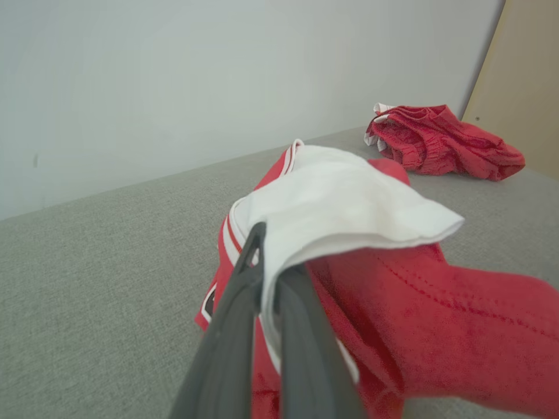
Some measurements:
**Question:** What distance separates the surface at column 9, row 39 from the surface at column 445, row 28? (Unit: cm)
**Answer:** About 95.6 centimeters.

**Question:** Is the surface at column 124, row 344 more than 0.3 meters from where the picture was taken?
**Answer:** No

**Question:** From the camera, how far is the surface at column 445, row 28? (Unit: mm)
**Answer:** Depth: 785 millimeters.

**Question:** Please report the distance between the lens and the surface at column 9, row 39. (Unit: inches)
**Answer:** The surface at column 9, row 39 sits about 11.6 inches away.

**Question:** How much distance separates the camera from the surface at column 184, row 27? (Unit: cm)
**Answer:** It's about 40.6 centimeters away.

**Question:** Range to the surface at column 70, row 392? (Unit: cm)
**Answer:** About 13.3 centimeters.

